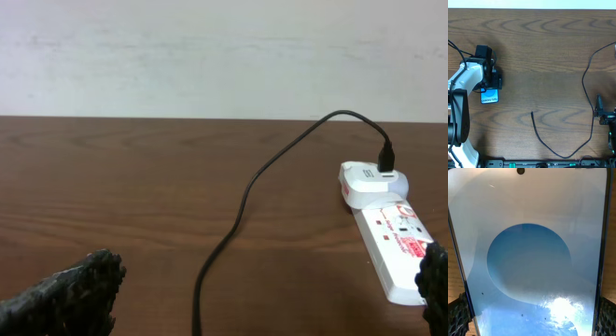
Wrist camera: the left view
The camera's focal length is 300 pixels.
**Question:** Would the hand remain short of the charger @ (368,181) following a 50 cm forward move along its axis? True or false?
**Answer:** False

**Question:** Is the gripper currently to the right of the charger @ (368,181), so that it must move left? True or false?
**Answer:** False

